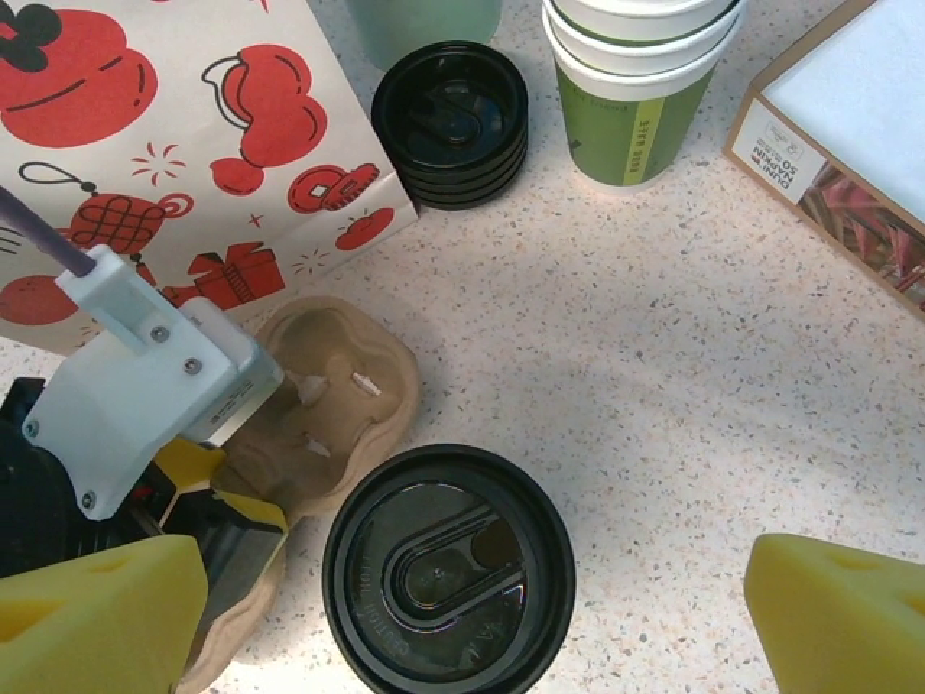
hmm, the box located at x=830, y=123... left of my hand or right?
A. left B. right

B.

Robot, is the black lid located at x=451, y=564 under 0.2 m from your finger tips?
A. No B. Yes

B.

How far forward along the approach axis does the box located at x=830, y=123 sit relative to the gripper's fingertips?
A. 0.13 m B. 0.26 m C. 0.51 m

B.

